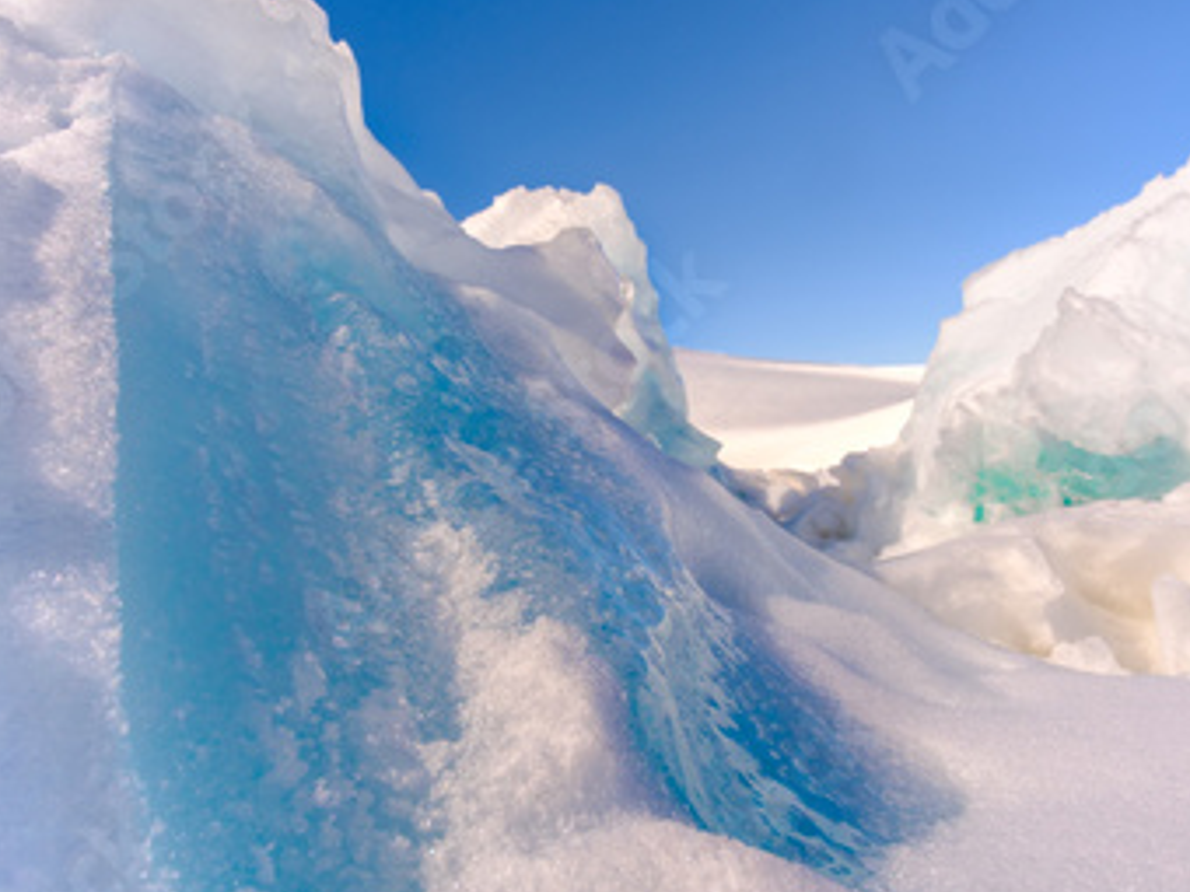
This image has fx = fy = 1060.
> How far from the camera would you say the ice chunk @ <1132, 358> is, in m? Format: JSON
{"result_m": 1.685}
> Order the surface at <26, 757> and the teal ice inside snow @ <341, 610> by distance to the camera: which is closest? Format: JSON
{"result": "surface at <26, 757>"}
> Depth of the surface at <299, 830> from the viewer, in m? Format: JSON
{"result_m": 0.672}
> Estimate how far from the lens the surface at <166, 40> is. Answer in m. Format: JSON
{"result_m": 1.146}
> What's the range from the camera to the surface at <211, 22>, in m? Format: JSON
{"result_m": 1.178}
> What is the true 3D distance from the teal ice inside snow @ <341, 610> to the ice chunk @ <1132, 358>, in m? Format: JSON
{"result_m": 1.423}
> What's the straight distance from the surface at <211, 22> over to the surface at <166, 40>, in m? Format: JSON
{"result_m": 0.059}
